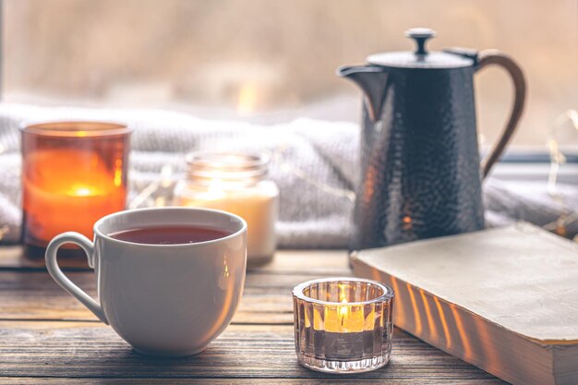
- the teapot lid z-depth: 41 inches
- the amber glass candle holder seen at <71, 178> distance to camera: 42 inches
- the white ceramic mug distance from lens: 34 inches
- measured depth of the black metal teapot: 40 inches
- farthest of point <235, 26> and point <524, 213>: point <235, 26>
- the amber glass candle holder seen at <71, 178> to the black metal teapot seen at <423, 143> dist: 12 inches
